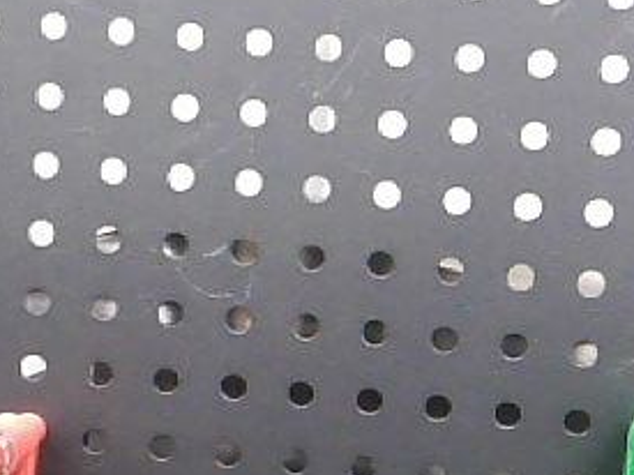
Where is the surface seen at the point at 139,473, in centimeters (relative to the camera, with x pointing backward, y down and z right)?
(-27.6, 5.7, -4.3)

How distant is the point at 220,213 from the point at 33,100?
0.052m

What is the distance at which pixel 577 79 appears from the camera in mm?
259

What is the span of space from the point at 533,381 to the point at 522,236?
0.034 m

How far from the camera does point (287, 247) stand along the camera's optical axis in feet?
0.887

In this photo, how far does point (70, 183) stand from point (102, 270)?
0.022m

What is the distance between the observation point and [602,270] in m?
0.260

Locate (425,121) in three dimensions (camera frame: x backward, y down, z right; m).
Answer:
(-0.264, -0.027, 0.025)

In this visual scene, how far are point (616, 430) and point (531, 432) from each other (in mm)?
19

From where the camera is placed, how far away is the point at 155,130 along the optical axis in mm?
273

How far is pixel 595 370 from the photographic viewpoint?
26.0 cm

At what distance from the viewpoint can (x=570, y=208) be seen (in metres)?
0.260

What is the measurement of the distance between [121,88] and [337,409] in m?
0.092

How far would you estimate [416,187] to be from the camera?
265 mm

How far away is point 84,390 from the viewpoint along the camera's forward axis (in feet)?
0.906

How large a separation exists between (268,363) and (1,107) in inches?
3.47

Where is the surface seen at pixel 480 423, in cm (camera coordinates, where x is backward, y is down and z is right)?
(-26.4, 4.3, 3.8)

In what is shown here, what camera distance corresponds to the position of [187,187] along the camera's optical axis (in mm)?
273
